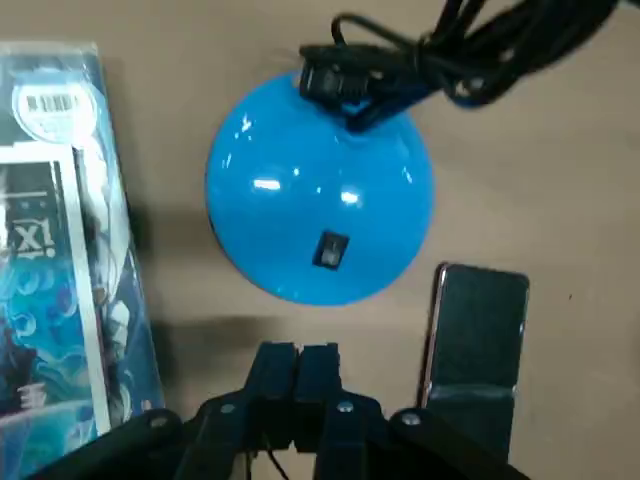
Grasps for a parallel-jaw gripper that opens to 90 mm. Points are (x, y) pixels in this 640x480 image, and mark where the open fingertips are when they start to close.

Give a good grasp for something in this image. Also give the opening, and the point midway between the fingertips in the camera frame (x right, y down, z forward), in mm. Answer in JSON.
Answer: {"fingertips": [[287, 245], [350, 255]], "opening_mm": 37, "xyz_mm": [-2, 4, 217]}

